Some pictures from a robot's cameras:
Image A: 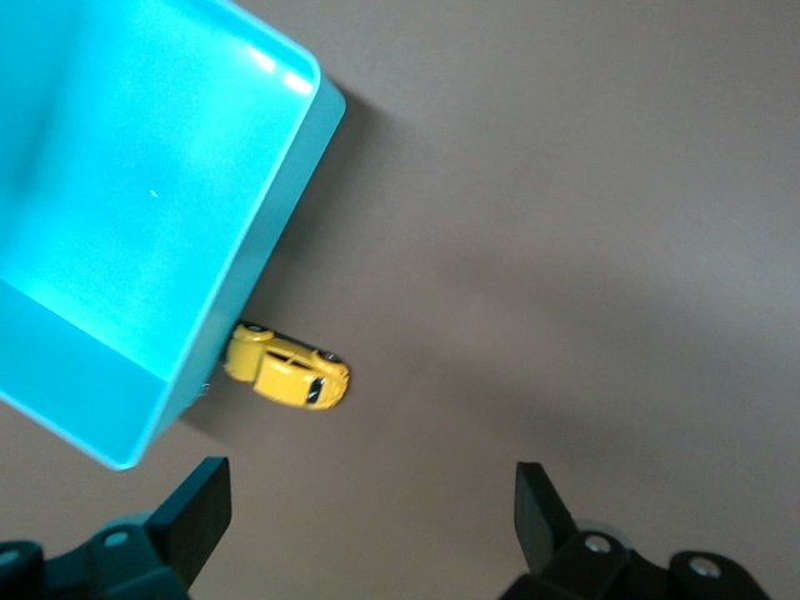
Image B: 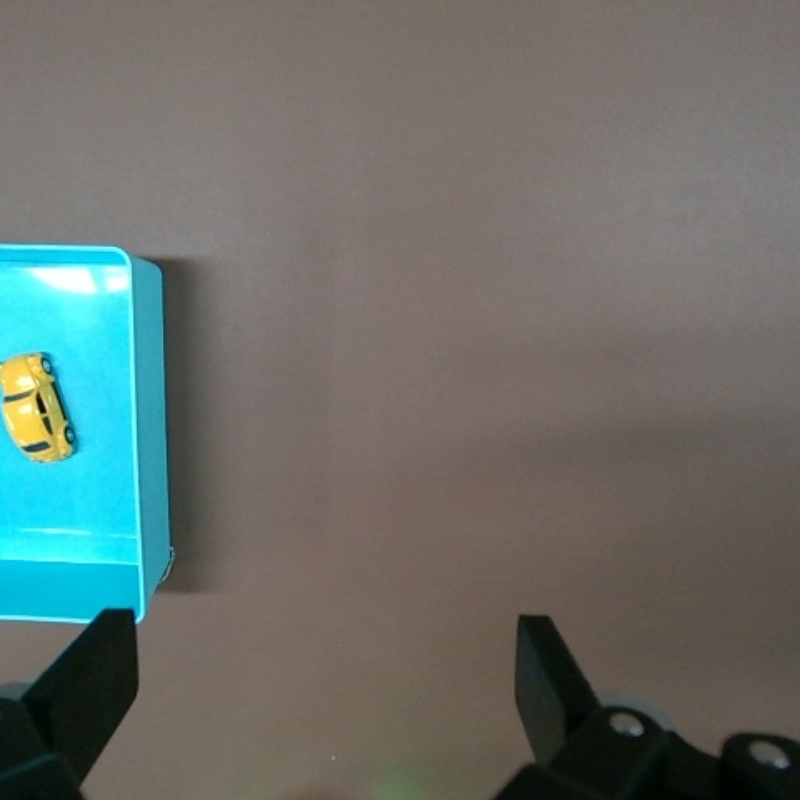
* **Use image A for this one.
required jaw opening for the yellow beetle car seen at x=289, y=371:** 2.0 in
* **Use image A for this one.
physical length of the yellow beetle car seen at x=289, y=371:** 4.2 in
